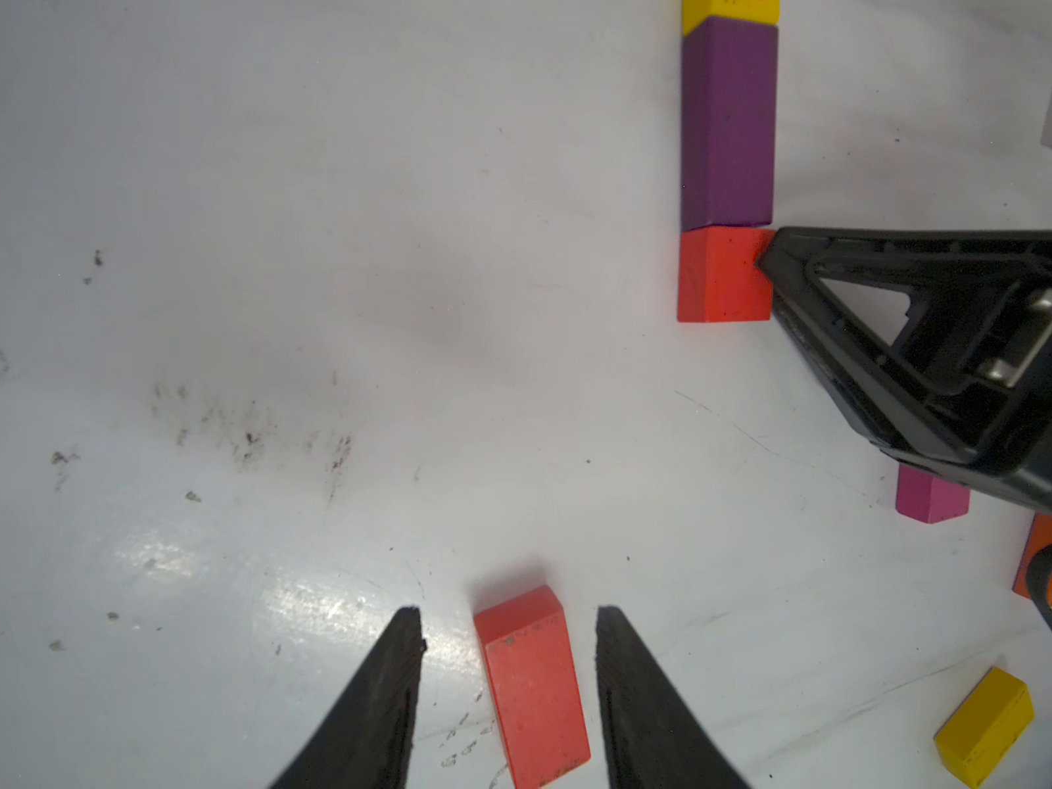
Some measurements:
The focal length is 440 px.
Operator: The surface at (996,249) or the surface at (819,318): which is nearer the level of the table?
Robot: surface at (819,318)
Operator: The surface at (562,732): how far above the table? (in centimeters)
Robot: 1.5
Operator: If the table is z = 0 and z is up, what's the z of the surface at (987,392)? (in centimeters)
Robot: 6.8
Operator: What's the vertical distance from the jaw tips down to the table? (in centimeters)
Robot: 5.7
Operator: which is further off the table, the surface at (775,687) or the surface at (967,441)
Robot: surface at (967,441)
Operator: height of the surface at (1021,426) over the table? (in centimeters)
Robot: 7.5
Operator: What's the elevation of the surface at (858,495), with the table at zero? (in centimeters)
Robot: 0.0
